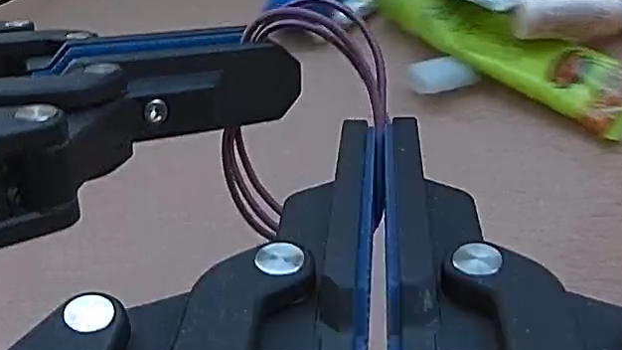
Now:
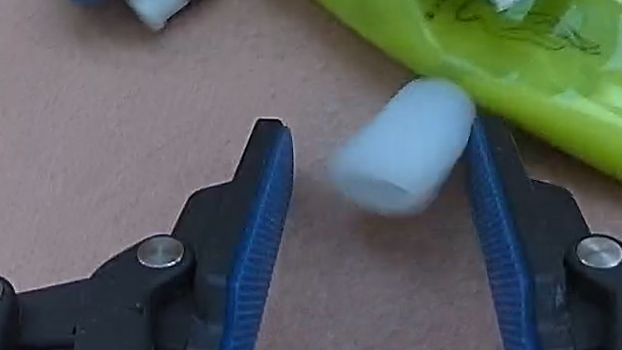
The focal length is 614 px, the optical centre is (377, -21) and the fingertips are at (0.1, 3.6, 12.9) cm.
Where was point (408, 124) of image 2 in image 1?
[434, 66]
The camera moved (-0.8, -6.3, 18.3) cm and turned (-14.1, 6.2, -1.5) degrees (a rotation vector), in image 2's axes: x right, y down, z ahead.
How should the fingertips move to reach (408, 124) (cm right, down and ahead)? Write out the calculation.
Same point in image 1: (434, 66)
Lens distortion: small
Corrected for the turn = (434, 66) rotated by (14.1, -6.2, 1.5) degrees = (367, -86)
Shift in y = -86 − 124 = -210 px
Pixels from centre = -86 − (-21) = -65 px
Depth = (focal length × move down − pixels from centre × move ahead) ÷ shift = (614 × (-6.3) − (-65) × 18.3) ÷ (-210) = (-3868.2 − (-1189.5)) ÷ (-210) = -2678.7 ÷ (-210) = 12.8 cm
Right of the camera = (x − centre x) × depth ÷ focal length = (408 − 377) × 12.8 ÷ 614 = 0.6 cm
Down from the camera = (y − centre y) × depth ÷ focal length = (124 − (-21)) × 12.8 ÷ 614 = 3.0 cm
From the fingertips = (right, down, depth) − fingertips = (0.6, 3.0, 12.8) − (0.1, 3.6, 12.9) = (0.5, -0.6, -0.1) cm
Between the fingers? yes
